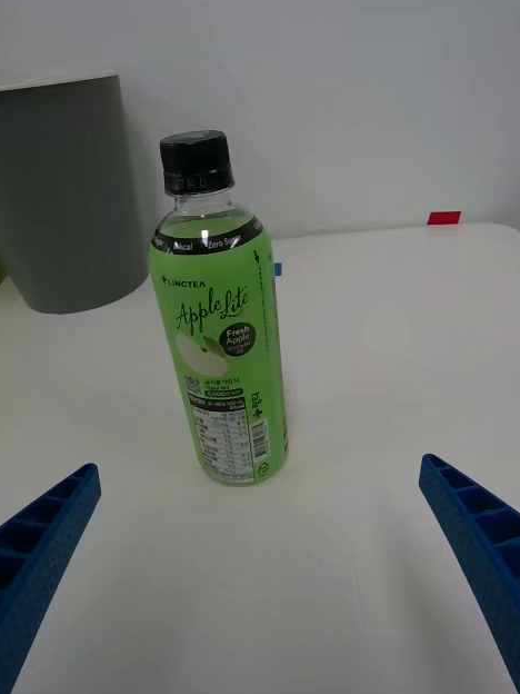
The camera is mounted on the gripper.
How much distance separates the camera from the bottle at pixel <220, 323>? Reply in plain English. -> 20.6 cm or so.
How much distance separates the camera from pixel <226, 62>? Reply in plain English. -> 50.8 cm or so.
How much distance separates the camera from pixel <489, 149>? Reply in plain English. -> 56.3 cm or so.
